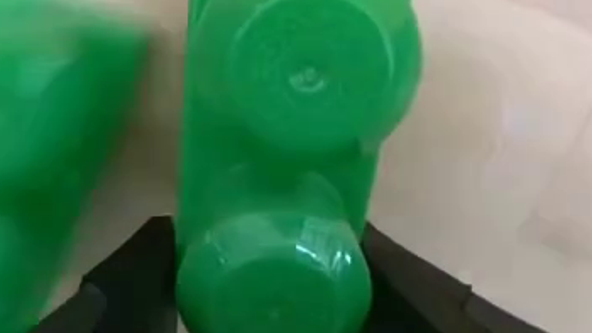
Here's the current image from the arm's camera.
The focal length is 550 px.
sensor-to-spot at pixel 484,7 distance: 11.6 cm.
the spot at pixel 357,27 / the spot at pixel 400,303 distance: 3.6 cm.
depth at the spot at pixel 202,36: 7.2 cm.
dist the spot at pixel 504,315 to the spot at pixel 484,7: 6.8 cm.
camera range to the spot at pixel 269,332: 7.4 cm.
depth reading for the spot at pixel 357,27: 6.8 cm.
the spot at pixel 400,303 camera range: 7.6 cm.
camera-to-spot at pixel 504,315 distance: 7.3 cm.
